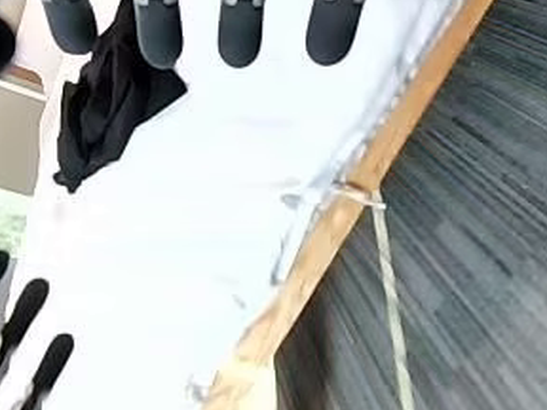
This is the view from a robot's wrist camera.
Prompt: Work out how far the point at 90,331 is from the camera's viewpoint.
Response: 732 mm

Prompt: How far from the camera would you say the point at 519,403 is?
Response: 797 mm

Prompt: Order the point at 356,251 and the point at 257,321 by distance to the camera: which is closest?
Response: the point at 257,321

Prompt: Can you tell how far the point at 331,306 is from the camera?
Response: 1206 mm

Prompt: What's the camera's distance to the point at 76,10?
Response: 171 mm

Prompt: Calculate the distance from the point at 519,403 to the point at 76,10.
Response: 771 mm

